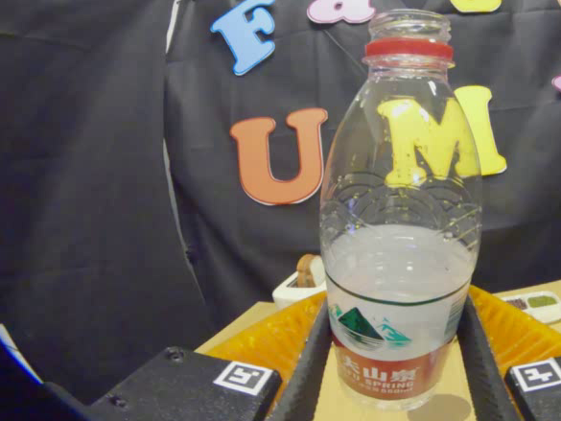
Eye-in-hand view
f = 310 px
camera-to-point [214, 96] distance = 1.025 m.
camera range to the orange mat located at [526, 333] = 0.080 m.
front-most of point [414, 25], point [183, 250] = Point [414, 25].
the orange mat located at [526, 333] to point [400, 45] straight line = 0.125 m.
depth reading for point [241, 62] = 0.994 m.
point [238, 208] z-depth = 0.993 m.
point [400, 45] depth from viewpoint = 0.080 m.
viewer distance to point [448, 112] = 0.083 m.
